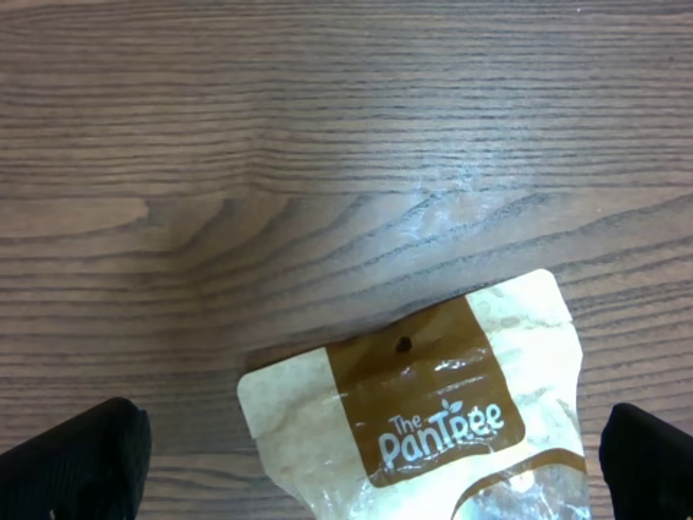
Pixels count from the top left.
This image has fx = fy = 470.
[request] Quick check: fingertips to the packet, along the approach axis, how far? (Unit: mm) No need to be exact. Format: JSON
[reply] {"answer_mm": 78}
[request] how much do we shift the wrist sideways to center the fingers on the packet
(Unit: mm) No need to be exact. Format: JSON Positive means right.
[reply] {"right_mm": 21}
